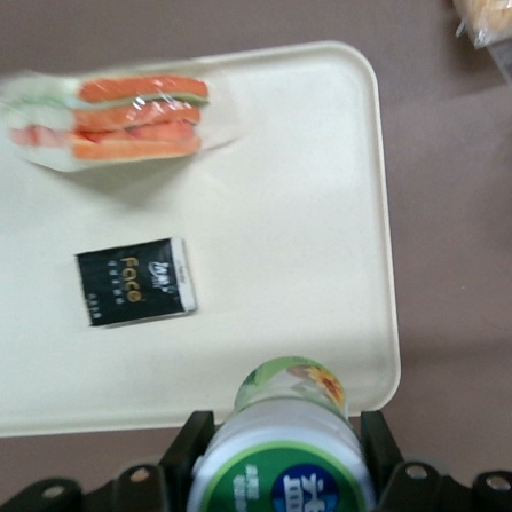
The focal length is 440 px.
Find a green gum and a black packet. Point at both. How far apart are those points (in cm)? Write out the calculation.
Green gum: pixel (283, 465), depth ≈ 11.7 cm
Black packet: pixel (136, 282), depth ≈ 31.0 cm
Difference across the image ≈ 12.7 cm
Depth difference = 31.0 − 11.7 = 19.3 cm
Straight-line distance = √(difference across the image² + depth difference²) = √(12.7² + 19.3²) = 23.1 cm
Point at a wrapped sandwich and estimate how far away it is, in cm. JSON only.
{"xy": [119, 116], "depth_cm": 25.1}
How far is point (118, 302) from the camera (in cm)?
31.3
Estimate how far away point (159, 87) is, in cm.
27.6
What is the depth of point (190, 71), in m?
0.32
